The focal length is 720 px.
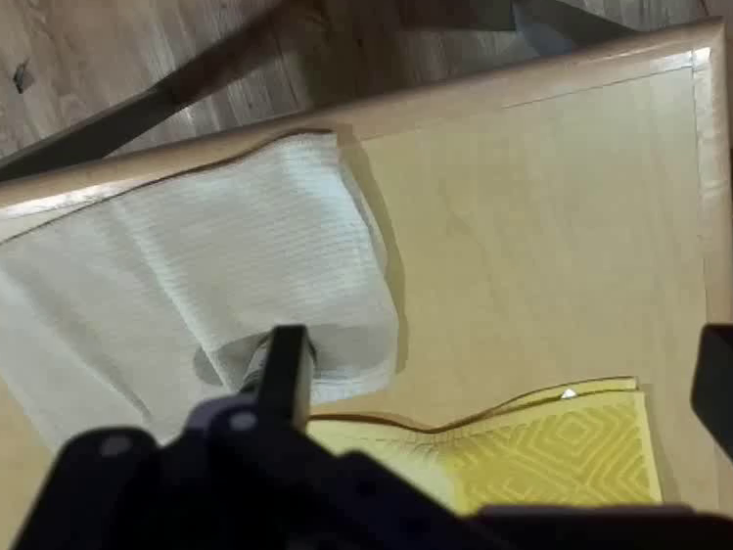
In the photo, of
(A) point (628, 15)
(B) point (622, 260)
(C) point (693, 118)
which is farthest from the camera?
(A) point (628, 15)

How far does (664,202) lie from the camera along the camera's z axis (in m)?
0.512

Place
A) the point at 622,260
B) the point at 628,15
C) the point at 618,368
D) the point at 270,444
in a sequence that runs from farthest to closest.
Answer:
the point at 628,15 > the point at 618,368 > the point at 622,260 > the point at 270,444

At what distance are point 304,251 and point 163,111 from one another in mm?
779

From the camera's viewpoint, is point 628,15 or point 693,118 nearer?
point 693,118

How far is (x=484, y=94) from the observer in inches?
19.44

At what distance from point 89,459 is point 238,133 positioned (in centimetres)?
44.8

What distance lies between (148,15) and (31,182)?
0.868 meters

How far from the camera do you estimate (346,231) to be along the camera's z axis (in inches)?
20.82

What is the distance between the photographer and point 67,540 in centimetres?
8.8

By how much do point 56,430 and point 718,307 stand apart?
1.846 feet

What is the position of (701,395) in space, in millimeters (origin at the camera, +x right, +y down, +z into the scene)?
(74, 27, 158)

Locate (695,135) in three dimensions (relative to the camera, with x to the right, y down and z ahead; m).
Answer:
(0.225, -0.095, 0.491)

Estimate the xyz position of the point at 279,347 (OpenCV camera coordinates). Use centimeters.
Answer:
(-1.7, 1.5, 14.4)

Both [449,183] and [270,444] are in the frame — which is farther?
[449,183]

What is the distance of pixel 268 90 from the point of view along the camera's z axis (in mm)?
1339

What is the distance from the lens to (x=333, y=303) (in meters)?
0.553

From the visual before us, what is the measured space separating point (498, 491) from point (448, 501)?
4.5 centimetres

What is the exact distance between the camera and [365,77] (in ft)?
4.292

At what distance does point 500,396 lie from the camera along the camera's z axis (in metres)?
0.591

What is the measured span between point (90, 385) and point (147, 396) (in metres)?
0.050

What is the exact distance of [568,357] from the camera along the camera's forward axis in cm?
57.1

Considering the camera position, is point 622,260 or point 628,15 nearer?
point 622,260
